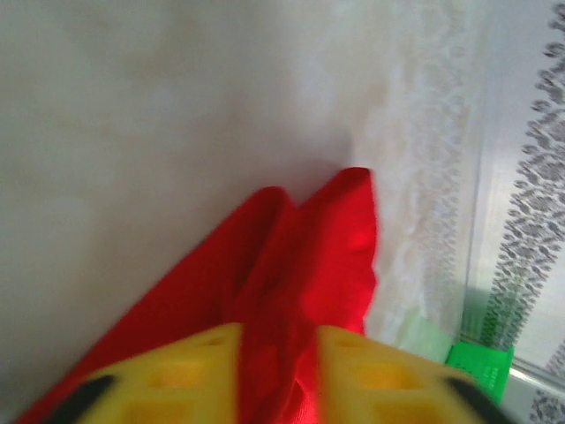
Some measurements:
how far to the red cloth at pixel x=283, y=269 from gripper tips in each direction
Measure in m. 0.001 metres right, 0.006 metres up and 0.025 metres forward
